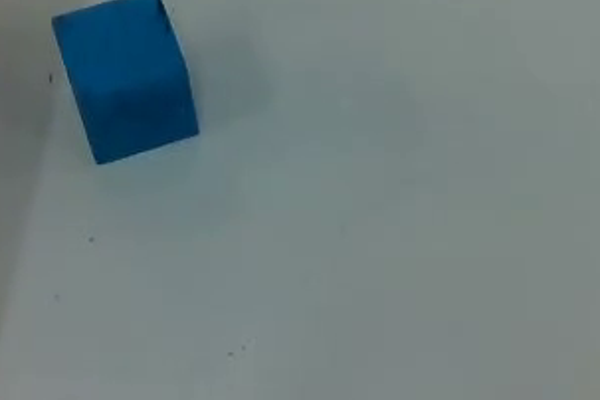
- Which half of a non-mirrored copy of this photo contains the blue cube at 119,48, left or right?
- left
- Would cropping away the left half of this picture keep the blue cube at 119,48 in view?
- no
